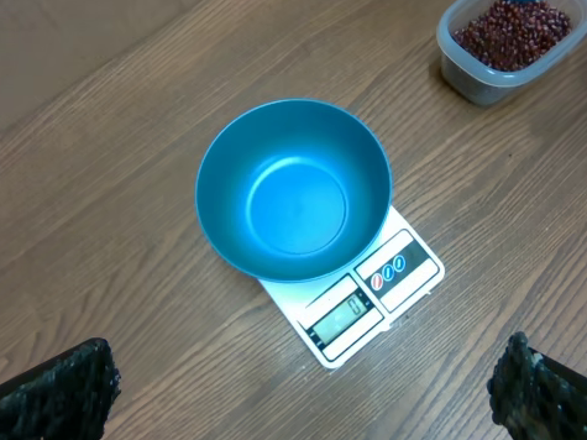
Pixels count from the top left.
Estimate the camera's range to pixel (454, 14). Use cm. 41.9
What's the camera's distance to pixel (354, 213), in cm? 39.3
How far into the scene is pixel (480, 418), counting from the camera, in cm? 35.8
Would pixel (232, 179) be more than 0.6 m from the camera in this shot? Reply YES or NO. NO
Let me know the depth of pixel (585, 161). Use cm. 42.3
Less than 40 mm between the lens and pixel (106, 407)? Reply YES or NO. NO
